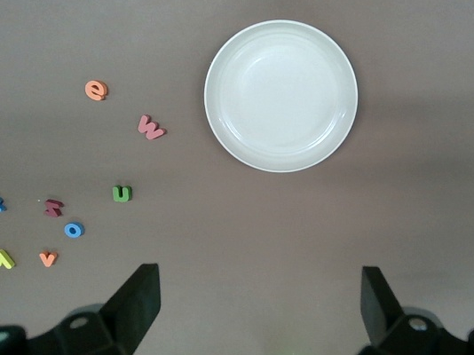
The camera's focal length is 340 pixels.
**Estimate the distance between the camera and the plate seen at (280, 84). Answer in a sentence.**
That's 45.7 centimeters.

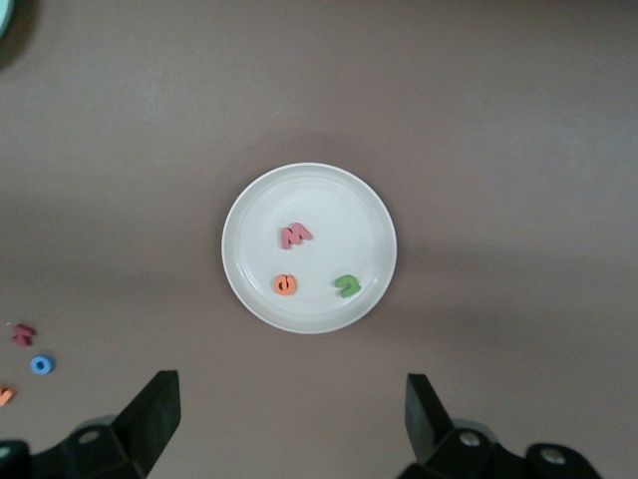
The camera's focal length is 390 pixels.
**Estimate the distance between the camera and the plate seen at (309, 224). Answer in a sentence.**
That's 45.2 centimeters.

